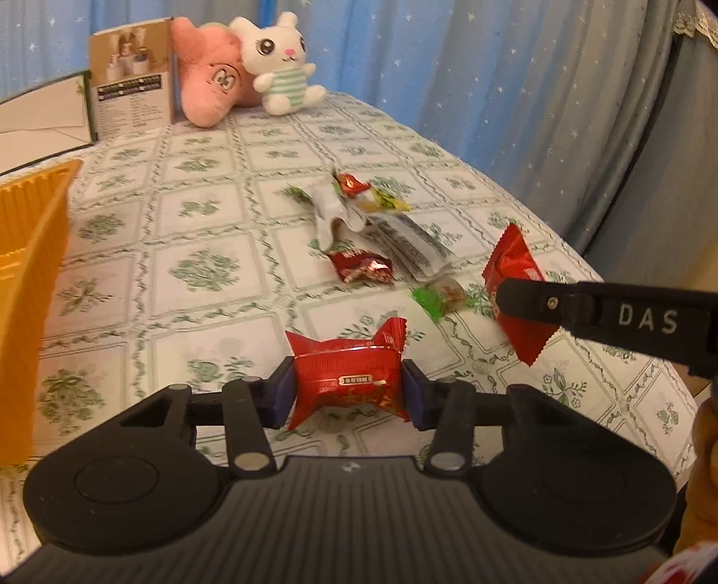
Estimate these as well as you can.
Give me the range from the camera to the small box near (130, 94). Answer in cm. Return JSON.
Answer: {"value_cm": 37.5}
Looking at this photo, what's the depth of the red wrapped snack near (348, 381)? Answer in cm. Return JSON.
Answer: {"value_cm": 12.8}
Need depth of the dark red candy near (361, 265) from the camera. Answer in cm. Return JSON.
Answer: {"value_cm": 23.2}
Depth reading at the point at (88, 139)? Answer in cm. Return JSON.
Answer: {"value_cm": 36.6}
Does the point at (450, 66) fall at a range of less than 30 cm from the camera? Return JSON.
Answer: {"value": false}
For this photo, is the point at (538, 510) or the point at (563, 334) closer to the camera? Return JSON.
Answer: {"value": "point at (538, 510)"}
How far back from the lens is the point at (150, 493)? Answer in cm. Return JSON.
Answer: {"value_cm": 4.4}
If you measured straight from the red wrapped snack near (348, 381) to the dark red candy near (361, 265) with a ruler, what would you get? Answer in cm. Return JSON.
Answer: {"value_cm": 11.6}
